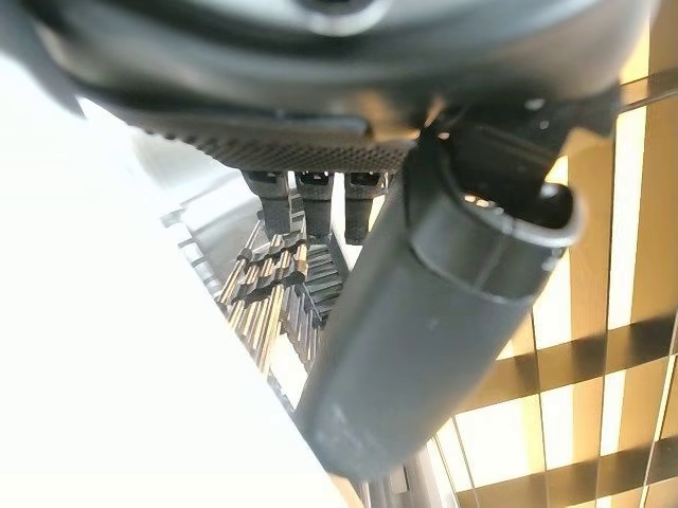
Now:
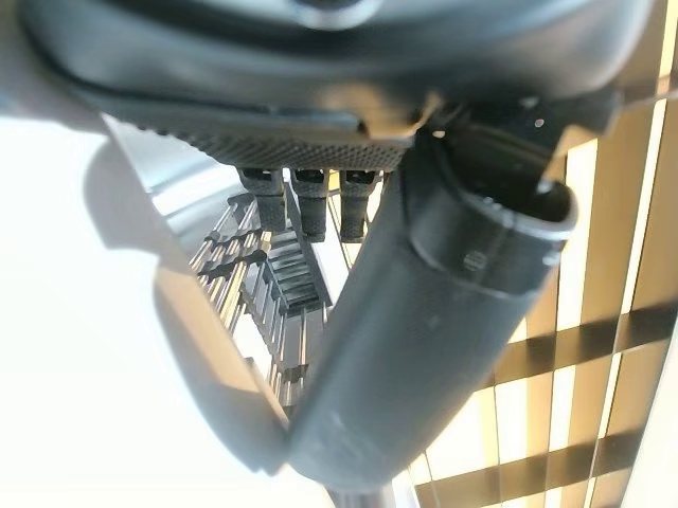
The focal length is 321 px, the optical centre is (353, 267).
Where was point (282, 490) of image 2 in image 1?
out of view
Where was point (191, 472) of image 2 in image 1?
out of view
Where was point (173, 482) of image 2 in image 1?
out of view
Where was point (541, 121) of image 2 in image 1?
on the gripper
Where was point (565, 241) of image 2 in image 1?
on the gripper
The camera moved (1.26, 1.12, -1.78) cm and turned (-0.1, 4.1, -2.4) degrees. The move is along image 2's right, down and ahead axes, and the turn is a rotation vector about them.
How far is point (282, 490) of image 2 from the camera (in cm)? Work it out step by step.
Same point in image 1: out of view, so can't triangulate
Depth ≈ 9.9 cm
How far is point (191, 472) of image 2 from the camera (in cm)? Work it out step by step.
Same point in image 1: out of view, so can't triangulate
Depth ≈ 8.1 cm
